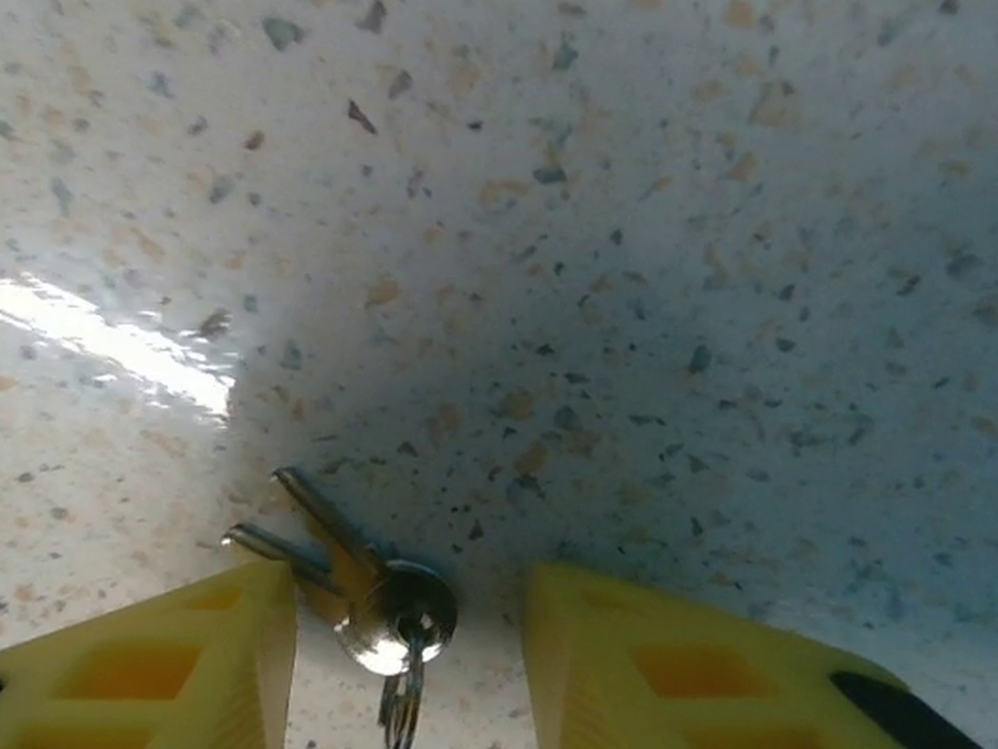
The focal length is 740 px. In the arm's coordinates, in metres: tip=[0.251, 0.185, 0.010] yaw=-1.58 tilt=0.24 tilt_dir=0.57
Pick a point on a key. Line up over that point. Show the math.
Key: pixel (387, 608)
Spot straight below the gripper: (408, 596)
Error right in the picture ~ -0.003 m
Error up in the picture ~ -0.001 m
Picture right, in the arm's axes = (cos(yaw), sin(yaw)) = (cos(-1.58), sin(-1.58)) = (-0.009, -1.000)
Picture up, in the arm's axes = (-sin(yaw), cos(yaw)) = (1.000, -0.009)
Move = error right * picture right + error up * picture up = -0.003 * (-0.009, -1.000) + (-0.001) * (1.000, -0.009) = (-0.001, 0.003) m
Target = tip + move = (0.251, 0.185) + (-0.001, 0.003) = (0.250, 0.188) m
Length of the move = sqrt((-0.001)**2 + 0.003**2) = 0.003 m
Already lined up (within 0.02 m)? 0.003 < 0.02, so yes
